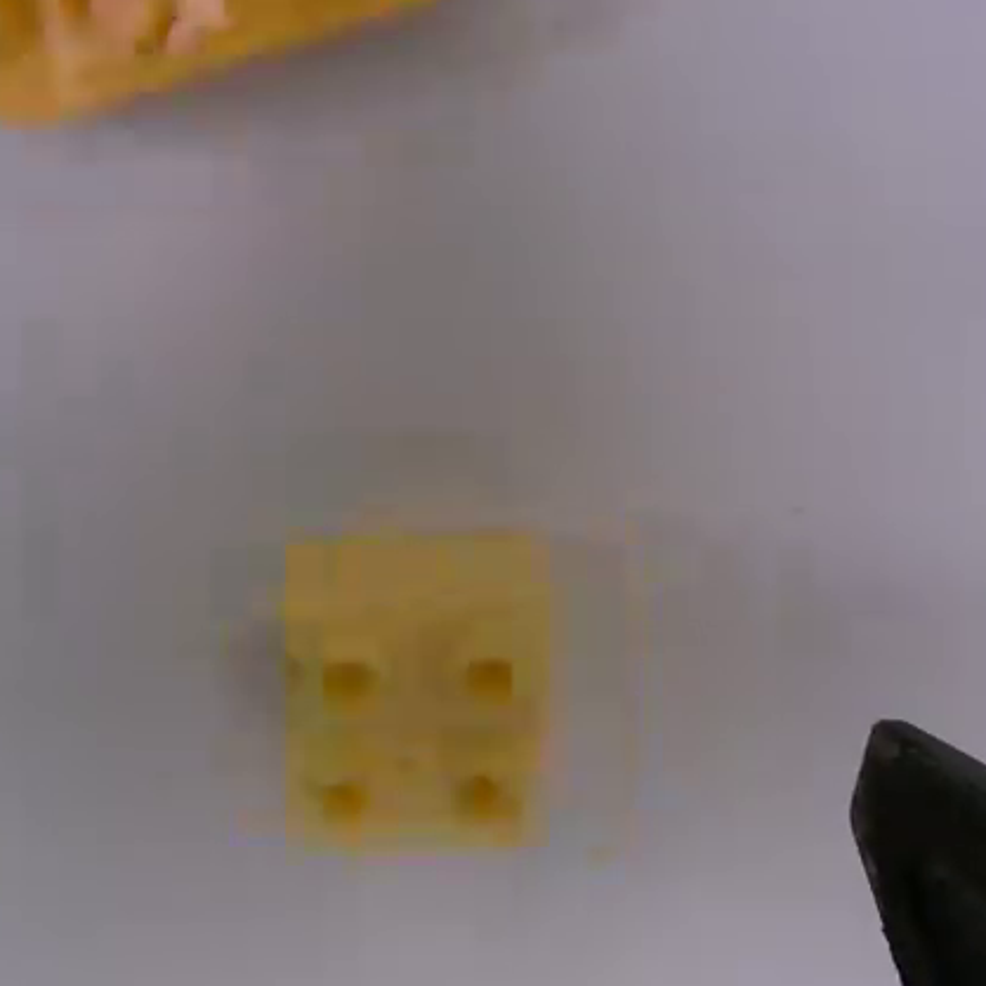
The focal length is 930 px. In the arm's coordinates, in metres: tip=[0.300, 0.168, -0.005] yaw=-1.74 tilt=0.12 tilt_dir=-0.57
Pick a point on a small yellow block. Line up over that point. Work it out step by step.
Small yellow block: pixel (416, 692)
Spot straight below the gripper: (403, 720)
Gap right in the image ≈ 0.001 m
Gap up in the image ≈ 0.003 m
Image right, in the arm's axes = (cos(yaw), sin(yaw)) = (cos(-1.74), sin(-1.74)) = (-0.168, -0.986)
Image up, in the arm's axes = (-sin(yaw), cos(yaw)) = (0.986, -0.168)
Move = gap right × image right + gap up × image up = 0.001 × (-0.168, -0.986) + 0.003 × (0.986, -0.168) = (0.003, -0.001) m
Goal = tip + move = (0.300, 0.168) + (0.003, -0.001) = (0.303, 0.167) m
Length of the move = √(0.003² + (-0.001)²) = 0.003 m
Lined up before moving (within 0.02 m)? 0.003 < 0.02, so yes
